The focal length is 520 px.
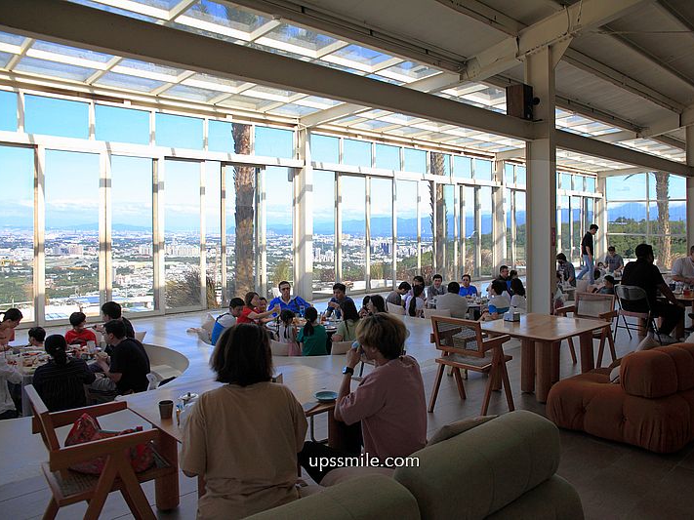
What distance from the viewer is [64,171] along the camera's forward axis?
9810 millimetres

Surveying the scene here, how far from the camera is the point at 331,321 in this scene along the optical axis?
744 cm

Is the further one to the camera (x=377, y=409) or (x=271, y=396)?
(x=377, y=409)

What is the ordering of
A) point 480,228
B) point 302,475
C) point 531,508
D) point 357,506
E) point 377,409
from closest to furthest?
point 357,506, point 531,508, point 377,409, point 302,475, point 480,228

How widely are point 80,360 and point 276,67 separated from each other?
3.29m

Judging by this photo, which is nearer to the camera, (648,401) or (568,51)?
(648,401)

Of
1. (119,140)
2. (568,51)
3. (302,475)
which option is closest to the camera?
(302,475)

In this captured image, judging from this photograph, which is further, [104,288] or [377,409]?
[104,288]

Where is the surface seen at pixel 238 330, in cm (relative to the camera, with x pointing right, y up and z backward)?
(-45, -29, -219)

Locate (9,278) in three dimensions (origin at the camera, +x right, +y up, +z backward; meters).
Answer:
(-5.94, -0.33, -9.40)

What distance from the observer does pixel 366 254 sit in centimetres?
1426

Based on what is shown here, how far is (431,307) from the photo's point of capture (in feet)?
29.3

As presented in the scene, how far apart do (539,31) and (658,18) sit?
1.71m

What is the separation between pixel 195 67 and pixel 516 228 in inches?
630

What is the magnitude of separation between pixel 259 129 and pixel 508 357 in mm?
8838

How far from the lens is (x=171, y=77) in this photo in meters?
9.03

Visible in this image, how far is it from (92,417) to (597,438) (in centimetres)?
350

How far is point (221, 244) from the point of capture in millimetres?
11637

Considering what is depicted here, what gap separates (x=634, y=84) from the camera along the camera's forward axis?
392 inches

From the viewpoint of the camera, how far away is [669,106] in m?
11.7

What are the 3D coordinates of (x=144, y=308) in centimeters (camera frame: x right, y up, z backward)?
(-408, -99, -1071)

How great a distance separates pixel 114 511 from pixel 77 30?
136 inches

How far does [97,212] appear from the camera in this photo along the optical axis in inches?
399
